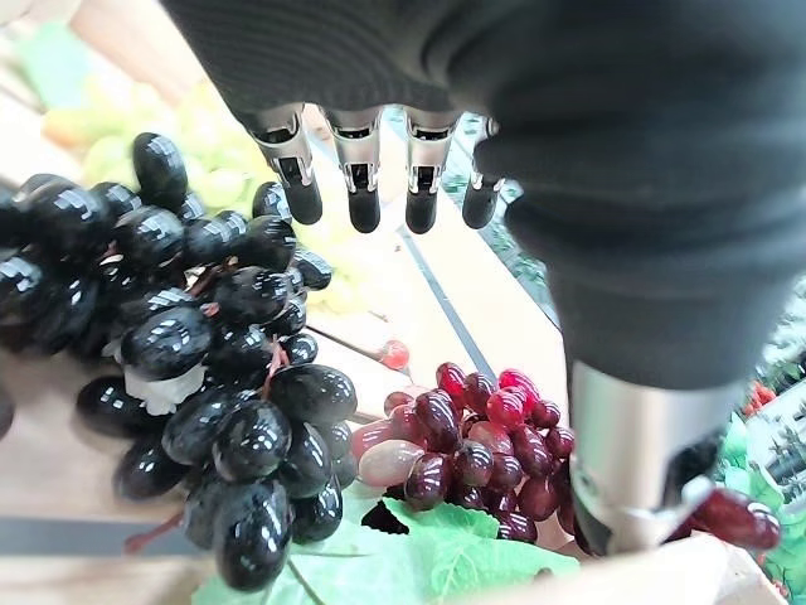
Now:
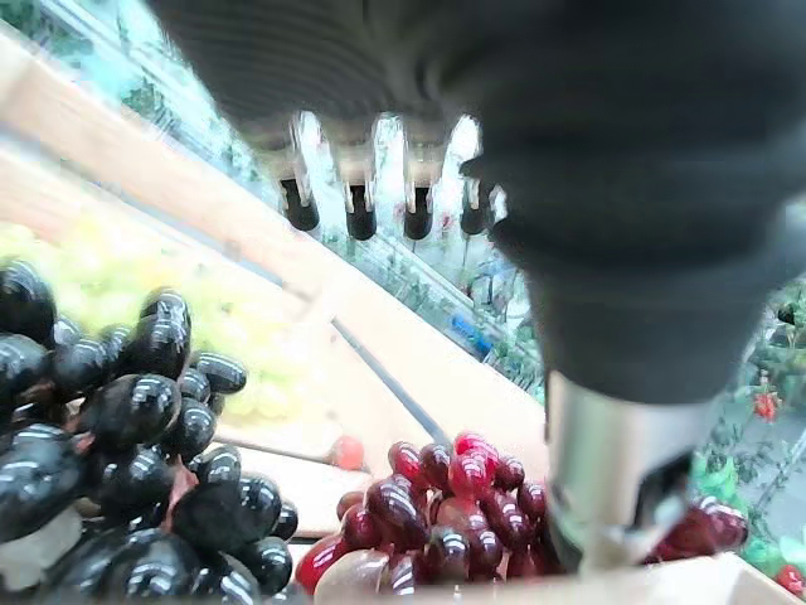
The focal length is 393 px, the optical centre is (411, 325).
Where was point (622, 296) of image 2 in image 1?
on the gripper
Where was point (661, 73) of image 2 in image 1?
on the gripper
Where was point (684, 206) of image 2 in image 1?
on the gripper
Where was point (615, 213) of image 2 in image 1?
on the gripper
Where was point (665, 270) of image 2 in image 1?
on the gripper
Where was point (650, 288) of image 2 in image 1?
on the gripper
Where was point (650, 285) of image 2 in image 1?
on the gripper
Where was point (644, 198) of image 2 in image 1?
on the gripper
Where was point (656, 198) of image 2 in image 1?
on the gripper
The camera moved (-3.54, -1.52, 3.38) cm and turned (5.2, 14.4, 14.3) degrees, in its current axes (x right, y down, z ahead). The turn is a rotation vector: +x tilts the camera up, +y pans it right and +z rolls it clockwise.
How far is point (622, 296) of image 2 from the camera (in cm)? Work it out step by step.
In image 1: it moves with the camera, so can't triangulate
Depth: about 6.0 cm
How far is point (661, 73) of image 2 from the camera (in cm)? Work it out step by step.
In image 1: it moves with the camera, so can't triangulate
Depth: about 4.4 cm
